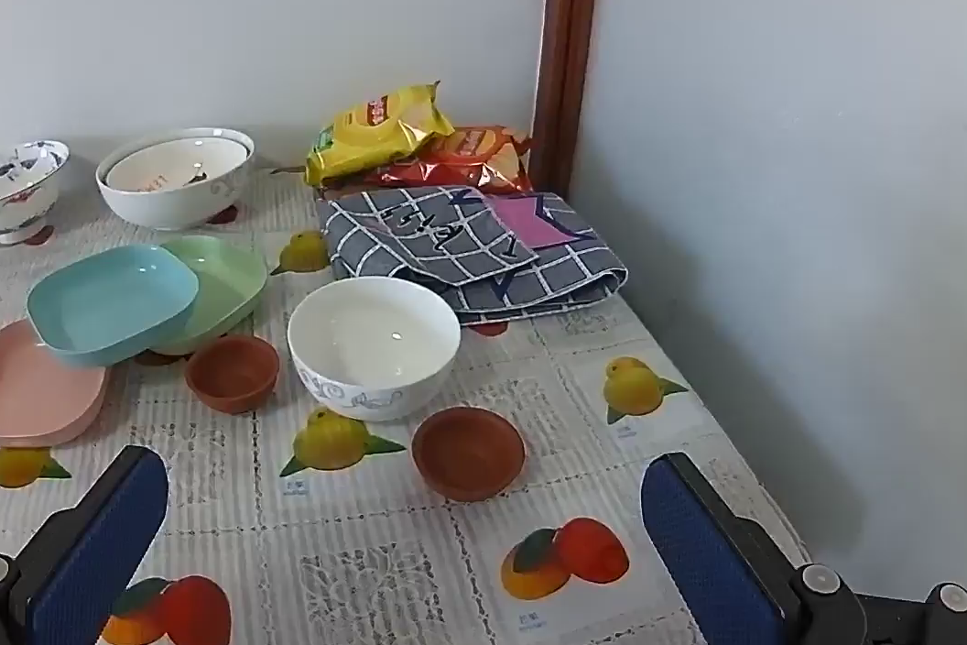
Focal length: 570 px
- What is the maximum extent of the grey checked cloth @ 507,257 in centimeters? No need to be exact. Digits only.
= 27
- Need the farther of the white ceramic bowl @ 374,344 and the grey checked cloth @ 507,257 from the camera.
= grey checked cloth
